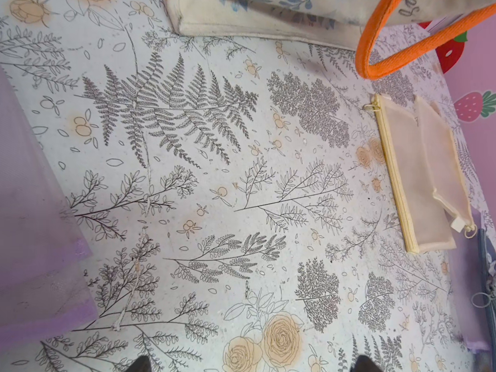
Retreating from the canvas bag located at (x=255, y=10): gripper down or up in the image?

down

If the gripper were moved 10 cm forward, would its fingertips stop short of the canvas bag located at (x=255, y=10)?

Yes

